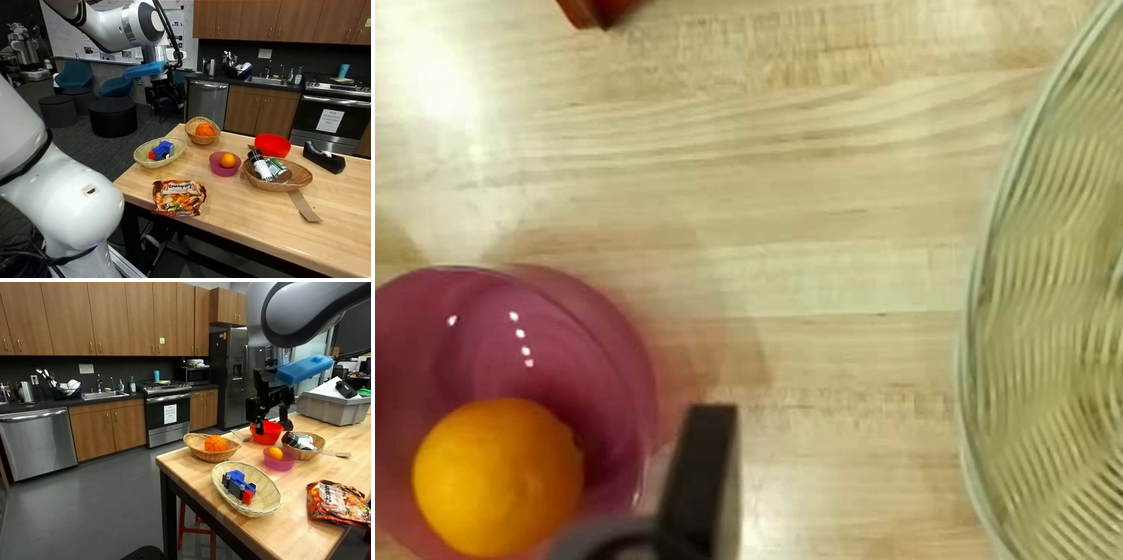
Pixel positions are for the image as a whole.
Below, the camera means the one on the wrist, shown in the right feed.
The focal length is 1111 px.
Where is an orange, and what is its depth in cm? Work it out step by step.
Pixel: (496, 480)
Opposite edges: (429, 528), (567, 425)
Span in pixels = √((567 − 429)² + (528 − 425)²) = 172 px
True span ≈ 5.5 cm
Distance from the camera = focal length × true span ÷ span in pixels = 1111 × 5.5 ÷ 172 = 35.5 cm
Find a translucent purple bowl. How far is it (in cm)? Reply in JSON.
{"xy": [523, 333], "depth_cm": 41.4}
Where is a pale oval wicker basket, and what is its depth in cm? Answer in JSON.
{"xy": [1077, 282], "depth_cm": 34.3}
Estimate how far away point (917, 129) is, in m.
0.359
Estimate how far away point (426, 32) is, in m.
0.388
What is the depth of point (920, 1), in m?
0.346
